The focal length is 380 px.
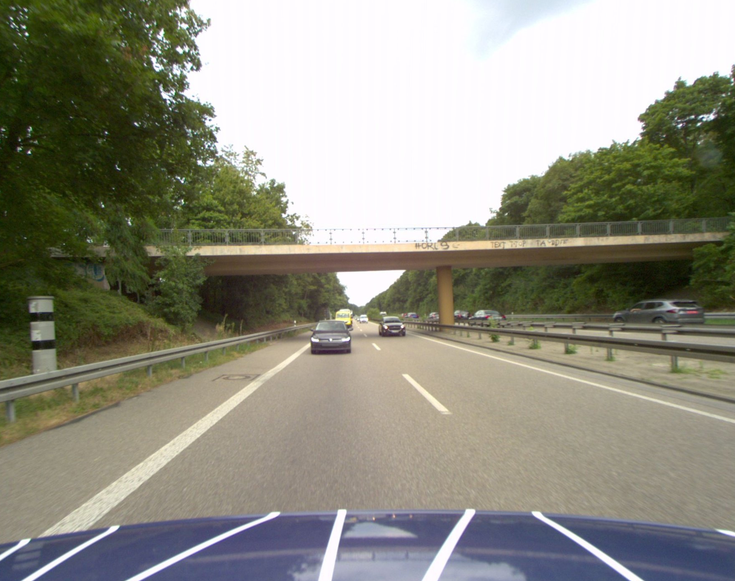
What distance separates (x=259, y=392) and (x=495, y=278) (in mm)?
58257

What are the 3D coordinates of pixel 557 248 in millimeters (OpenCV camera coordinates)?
(13342, -2877, 28174)

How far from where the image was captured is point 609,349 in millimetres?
10507

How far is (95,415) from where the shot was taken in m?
6.38

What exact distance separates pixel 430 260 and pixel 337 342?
13.7m

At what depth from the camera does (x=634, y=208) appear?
34811 millimetres

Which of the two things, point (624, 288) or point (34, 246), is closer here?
point (34, 246)

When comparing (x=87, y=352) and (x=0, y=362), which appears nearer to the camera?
(x=0, y=362)

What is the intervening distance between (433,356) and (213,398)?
25.1 ft

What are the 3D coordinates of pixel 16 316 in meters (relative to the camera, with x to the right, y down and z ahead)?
(-10.46, 0.77, 10.57)

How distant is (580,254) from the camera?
1129 inches

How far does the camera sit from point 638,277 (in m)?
35.4

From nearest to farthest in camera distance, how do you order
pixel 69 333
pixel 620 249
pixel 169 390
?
pixel 169 390 < pixel 69 333 < pixel 620 249

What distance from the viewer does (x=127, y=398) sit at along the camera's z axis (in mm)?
7589

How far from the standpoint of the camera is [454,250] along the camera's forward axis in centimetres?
2684

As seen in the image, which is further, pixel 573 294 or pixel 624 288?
pixel 573 294

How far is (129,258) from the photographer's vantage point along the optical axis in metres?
17.1

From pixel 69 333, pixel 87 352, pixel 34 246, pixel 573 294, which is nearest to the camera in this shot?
pixel 34 246

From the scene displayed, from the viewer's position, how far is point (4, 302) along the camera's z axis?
9679 mm

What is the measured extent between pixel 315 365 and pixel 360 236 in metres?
13.0

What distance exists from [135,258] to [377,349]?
40.1 feet

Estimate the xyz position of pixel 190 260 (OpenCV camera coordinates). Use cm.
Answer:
(-1025, -170, 2132)

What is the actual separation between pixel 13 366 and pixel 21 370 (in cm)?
27
